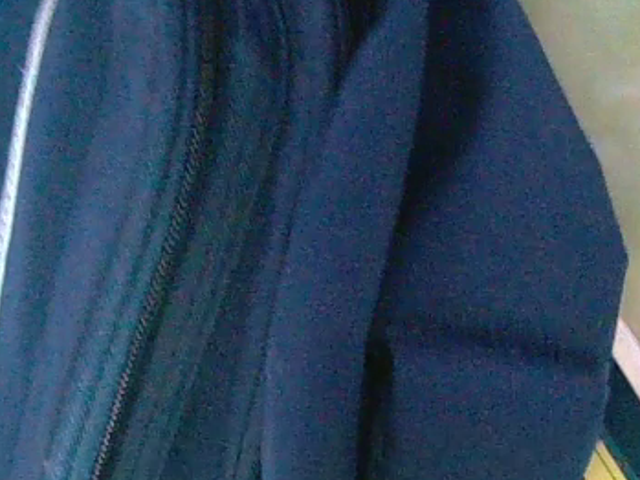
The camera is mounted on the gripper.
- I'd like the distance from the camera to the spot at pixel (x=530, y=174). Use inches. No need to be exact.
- approximately 5 in
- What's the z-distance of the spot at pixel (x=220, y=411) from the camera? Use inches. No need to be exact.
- approximately 6 in
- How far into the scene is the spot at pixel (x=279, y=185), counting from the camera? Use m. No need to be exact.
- approximately 0.14 m
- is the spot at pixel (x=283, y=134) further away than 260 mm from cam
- no
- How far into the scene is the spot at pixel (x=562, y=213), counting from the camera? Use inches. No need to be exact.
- approximately 5 in
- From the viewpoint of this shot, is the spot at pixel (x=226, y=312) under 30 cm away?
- yes
